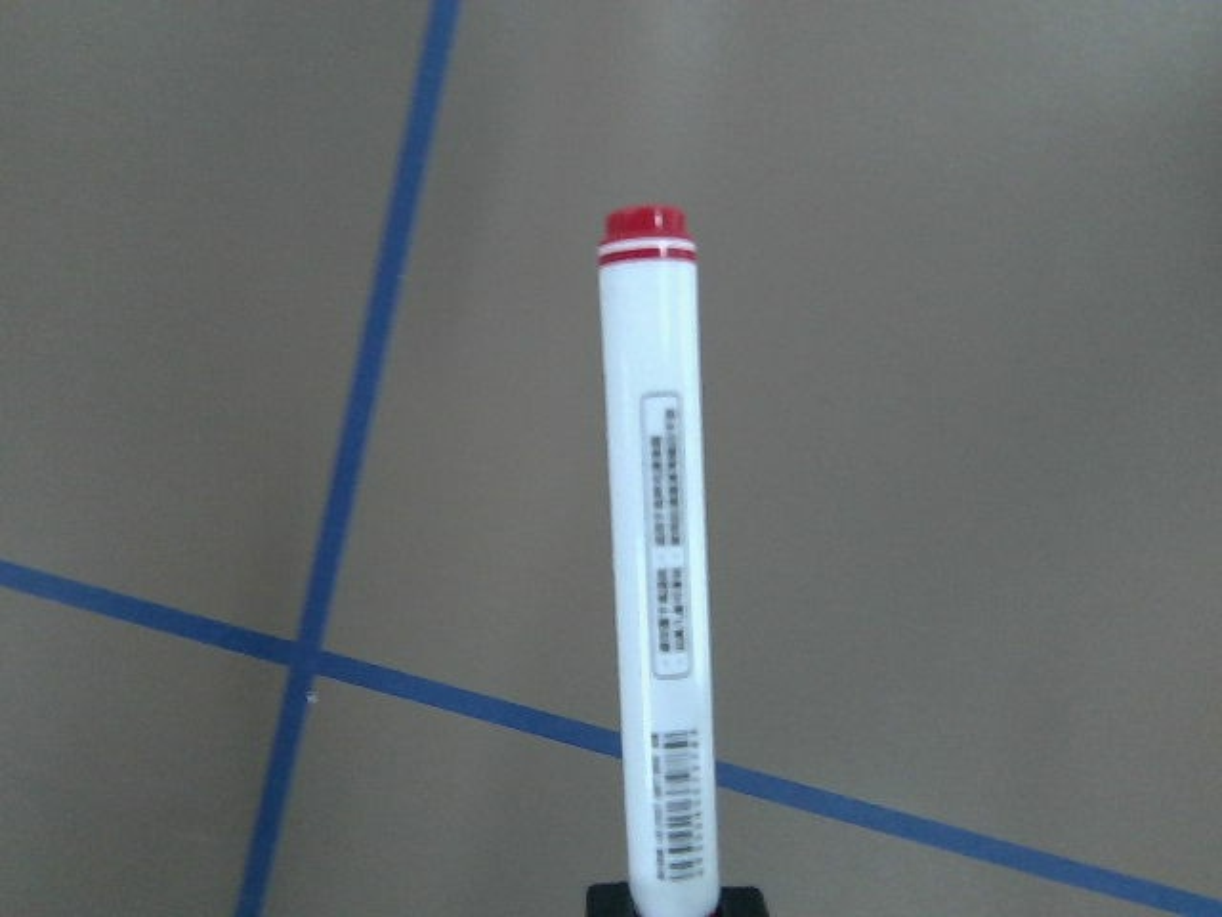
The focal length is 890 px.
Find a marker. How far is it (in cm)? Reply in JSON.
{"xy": [646, 253], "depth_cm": 12.6}
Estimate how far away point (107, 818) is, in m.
0.353
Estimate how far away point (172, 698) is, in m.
0.351
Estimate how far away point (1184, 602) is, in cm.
34.8
